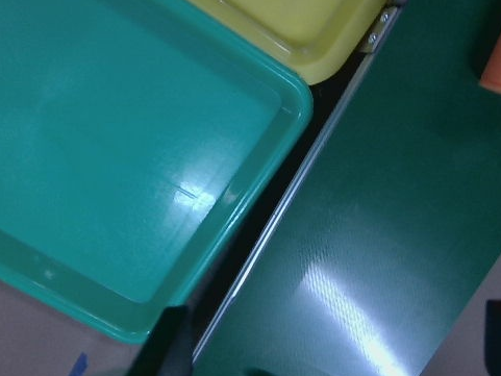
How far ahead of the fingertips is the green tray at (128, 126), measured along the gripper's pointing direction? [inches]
8.2 inches
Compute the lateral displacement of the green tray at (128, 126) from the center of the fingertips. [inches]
Left: 5.5 inches
